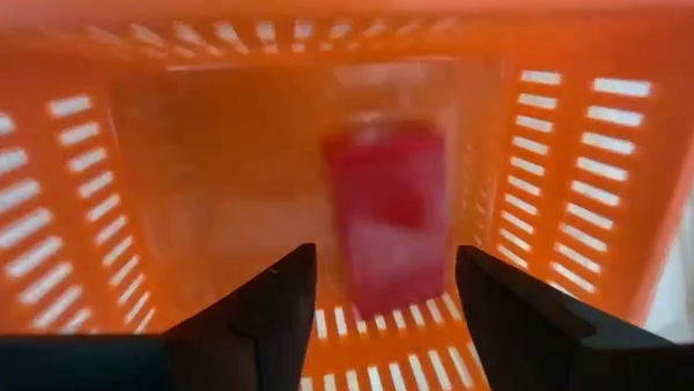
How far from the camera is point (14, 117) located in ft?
0.243

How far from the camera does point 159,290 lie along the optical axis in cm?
12.8

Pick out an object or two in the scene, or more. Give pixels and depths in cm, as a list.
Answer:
- orange tray (119,160): 11.2 cm
- red block (385,206): 12.2 cm

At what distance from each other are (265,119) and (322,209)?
36 mm

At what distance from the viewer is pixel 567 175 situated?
11.0 centimetres

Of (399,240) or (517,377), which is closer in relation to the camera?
(517,377)

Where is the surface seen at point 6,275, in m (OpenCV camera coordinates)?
(-0.068, 0.016, 0.075)

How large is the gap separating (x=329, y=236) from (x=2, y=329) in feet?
0.288

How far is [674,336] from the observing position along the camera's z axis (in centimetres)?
19.7

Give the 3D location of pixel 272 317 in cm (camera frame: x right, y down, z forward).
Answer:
(-1.3, 2.1, 6.6)

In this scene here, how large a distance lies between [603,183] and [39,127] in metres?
0.137

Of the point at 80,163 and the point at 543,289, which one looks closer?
the point at 543,289

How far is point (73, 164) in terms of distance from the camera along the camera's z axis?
90 mm

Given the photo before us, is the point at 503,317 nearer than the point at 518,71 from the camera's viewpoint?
Yes

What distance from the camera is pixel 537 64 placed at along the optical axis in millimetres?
111

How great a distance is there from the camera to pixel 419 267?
13.4 centimetres

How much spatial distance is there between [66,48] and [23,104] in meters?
0.015

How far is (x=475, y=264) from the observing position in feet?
0.296
